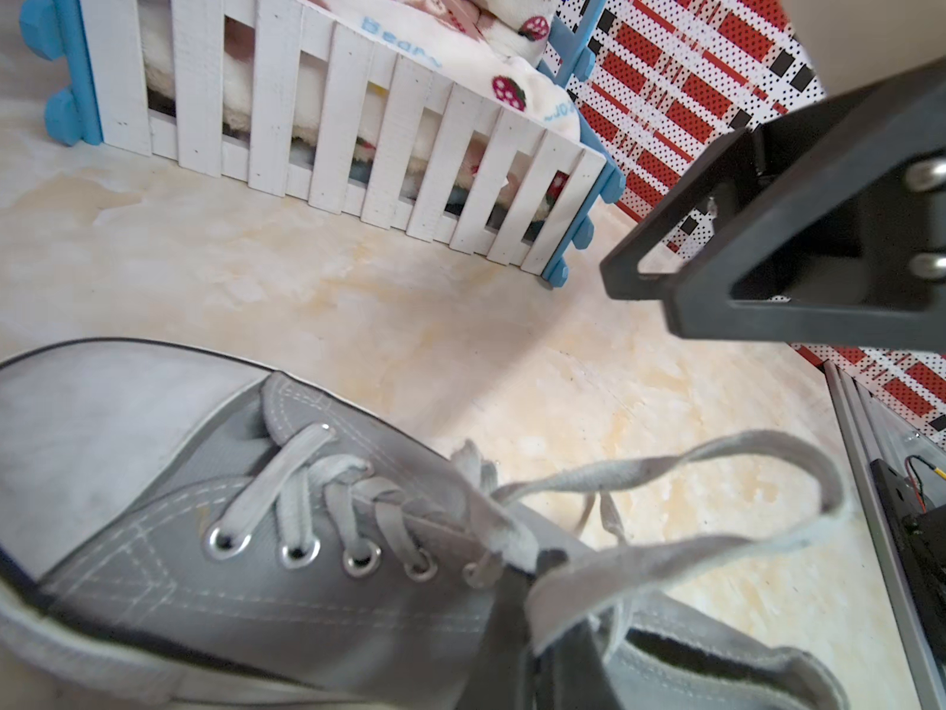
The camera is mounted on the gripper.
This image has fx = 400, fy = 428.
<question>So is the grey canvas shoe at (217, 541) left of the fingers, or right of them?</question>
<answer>For the grey canvas shoe at (217, 541), it's left.</answer>
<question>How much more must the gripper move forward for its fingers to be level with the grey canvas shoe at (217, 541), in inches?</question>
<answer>Something like 0.2 inches.</answer>
